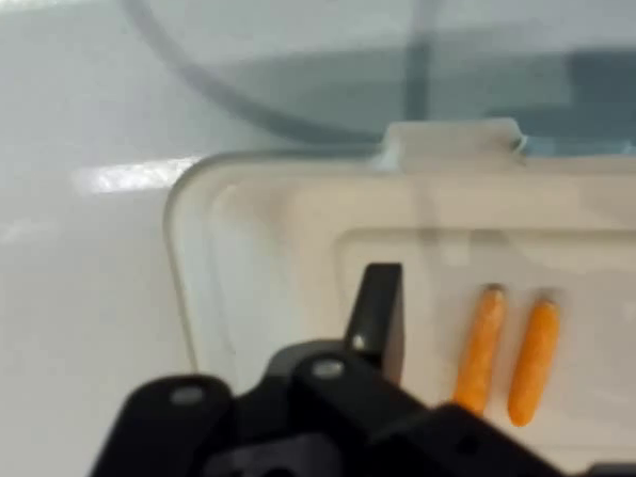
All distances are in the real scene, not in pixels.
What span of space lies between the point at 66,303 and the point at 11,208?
0.114 feet

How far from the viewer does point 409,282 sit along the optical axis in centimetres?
22.9

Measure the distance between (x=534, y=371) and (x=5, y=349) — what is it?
175 millimetres

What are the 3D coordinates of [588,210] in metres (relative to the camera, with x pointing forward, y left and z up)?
(0.201, -0.072, 0.007)

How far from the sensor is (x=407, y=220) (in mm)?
218

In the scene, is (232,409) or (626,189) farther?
(626,189)

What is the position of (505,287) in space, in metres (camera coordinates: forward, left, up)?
(0.222, -0.054, -0.014)

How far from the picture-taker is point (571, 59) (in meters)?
0.19

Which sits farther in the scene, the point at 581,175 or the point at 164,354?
the point at 164,354

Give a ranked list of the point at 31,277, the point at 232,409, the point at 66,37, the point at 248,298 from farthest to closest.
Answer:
the point at 31,277
the point at 248,298
the point at 66,37
the point at 232,409

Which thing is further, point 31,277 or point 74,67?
point 31,277

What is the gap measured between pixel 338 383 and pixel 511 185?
4.00 inches

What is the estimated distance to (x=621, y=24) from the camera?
0.586ft

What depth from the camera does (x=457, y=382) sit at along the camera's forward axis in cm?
23.7

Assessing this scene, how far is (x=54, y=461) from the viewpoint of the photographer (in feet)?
1.02

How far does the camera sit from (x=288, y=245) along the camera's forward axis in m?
0.23

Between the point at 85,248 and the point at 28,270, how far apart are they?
2.3 centimetres

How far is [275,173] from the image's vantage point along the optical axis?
199mm

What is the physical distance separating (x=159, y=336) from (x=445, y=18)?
14.0cm

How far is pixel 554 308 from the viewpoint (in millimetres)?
220

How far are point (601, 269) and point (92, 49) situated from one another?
0.491 ft

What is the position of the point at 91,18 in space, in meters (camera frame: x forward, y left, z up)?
(0.214, 0.057, 0.057)

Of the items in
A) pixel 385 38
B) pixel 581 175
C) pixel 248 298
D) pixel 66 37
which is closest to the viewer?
pixel 581 175
